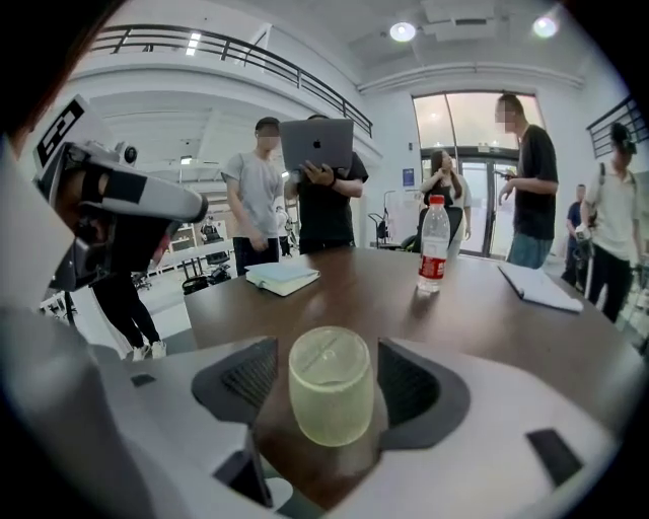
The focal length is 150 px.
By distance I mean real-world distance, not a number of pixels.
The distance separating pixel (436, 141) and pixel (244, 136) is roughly 409.8 cm.
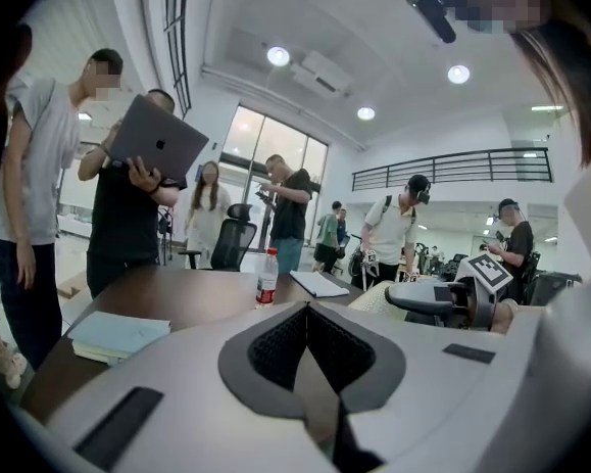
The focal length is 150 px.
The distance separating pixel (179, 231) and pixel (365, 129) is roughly 648.8 cm.
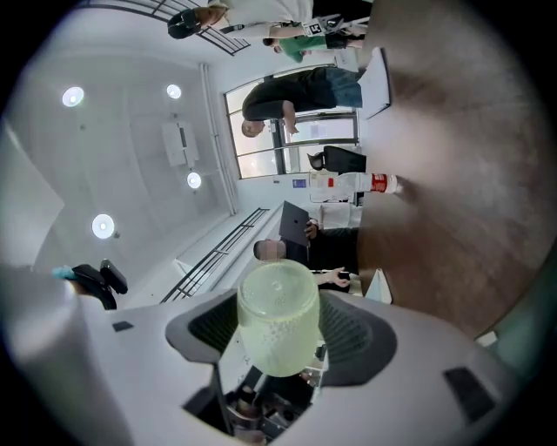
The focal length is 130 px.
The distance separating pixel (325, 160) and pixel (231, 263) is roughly 222.0 cm.
